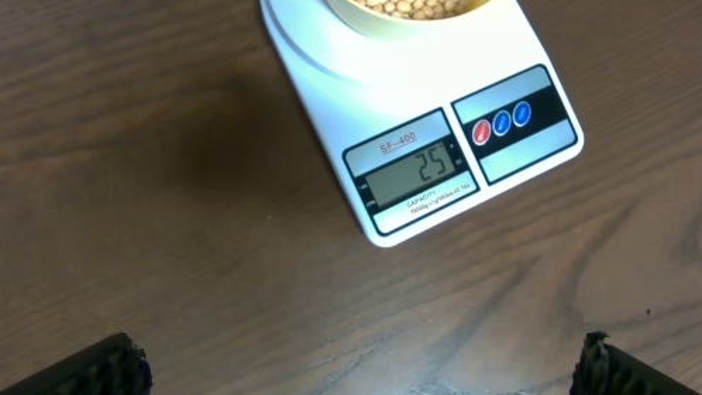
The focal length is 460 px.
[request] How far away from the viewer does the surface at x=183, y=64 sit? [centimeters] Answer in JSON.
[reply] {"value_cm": 29.5}
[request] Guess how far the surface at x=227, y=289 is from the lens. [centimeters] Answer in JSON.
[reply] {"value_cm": 27.0}
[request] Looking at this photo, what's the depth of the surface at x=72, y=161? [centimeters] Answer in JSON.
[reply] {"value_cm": 28.0}
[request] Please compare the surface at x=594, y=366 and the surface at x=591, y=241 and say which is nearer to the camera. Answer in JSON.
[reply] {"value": "surface at x=594, y=366"}
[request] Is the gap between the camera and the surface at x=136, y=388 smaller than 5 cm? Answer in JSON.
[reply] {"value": false}
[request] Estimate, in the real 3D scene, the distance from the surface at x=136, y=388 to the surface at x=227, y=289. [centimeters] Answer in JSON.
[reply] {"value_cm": 17.6}
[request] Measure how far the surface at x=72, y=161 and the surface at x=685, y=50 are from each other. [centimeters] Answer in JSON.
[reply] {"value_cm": 41.6}
